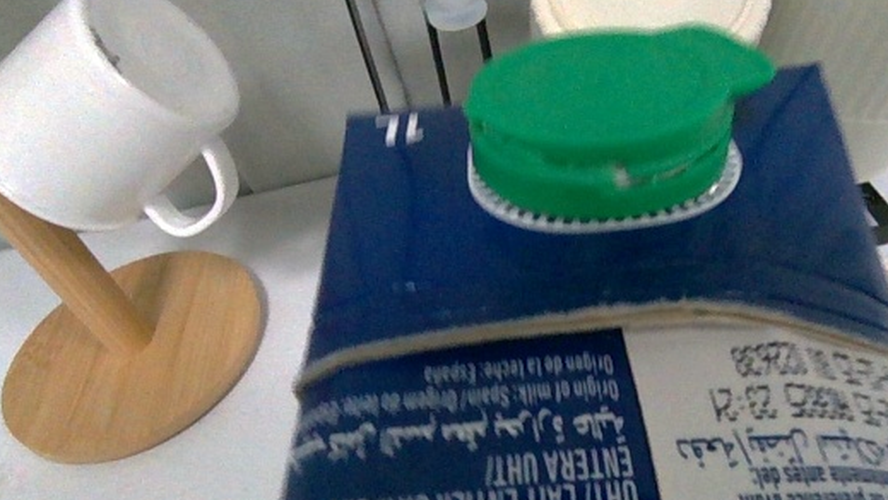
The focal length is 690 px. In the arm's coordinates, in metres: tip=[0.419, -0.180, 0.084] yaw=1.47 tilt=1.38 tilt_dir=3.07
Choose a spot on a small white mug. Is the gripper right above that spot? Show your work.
Small white mug: at (98, 101)
Spot straight below the gripper: (561, 406)
Offset right in the picture ≈ -0.140 m
Offset up in the picture ≈ 0.137 m
Picture right, in the arm's axes = (cos(yaw), sin(yaw)) = (cos(1.47), sin(1.47)) = (0.101, 0.995)
Picture up, in the arm's axes = (-sin(yaw), cos(yaw)) = (-0.995, 0.101)
Move = offset right × picture right + offset up × picture up = -0.140 × (0.101, 0.995) + 0.137 × (-0.995, 0.101) = (-0.150, -0.125) m
New position = tip + move = (0.419, -0.180) + (-0.150, -0.125) = (0.269, -0.305) m
Distance to move = √((-0.150)² + (-0.125)²) = 0.195 m
Lined up (within 0.02 m)? 0.195 ≥ 0.02, so no
